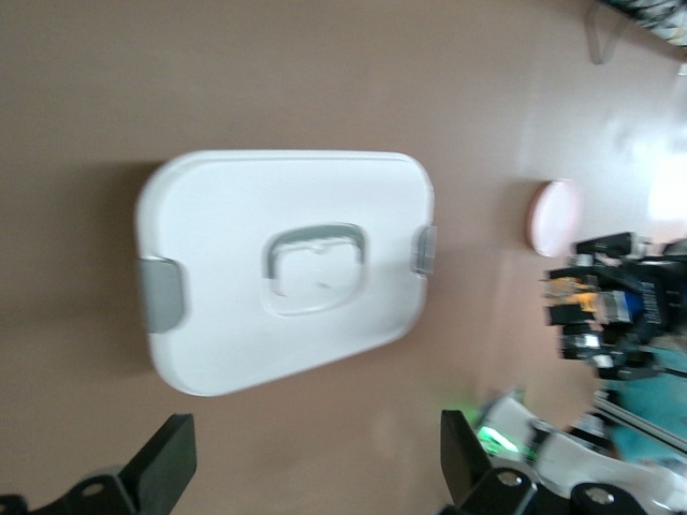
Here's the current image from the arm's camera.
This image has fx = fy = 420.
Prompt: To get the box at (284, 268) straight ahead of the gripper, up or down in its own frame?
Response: Move up.

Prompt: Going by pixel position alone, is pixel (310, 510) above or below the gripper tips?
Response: In the image, pixel (310, 510) is below the gripper tips.

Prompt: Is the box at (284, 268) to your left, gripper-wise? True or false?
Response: True

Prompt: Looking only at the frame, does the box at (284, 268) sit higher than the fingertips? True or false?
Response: True.

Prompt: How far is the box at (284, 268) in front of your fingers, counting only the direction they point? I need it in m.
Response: Around 0.266 m to go.

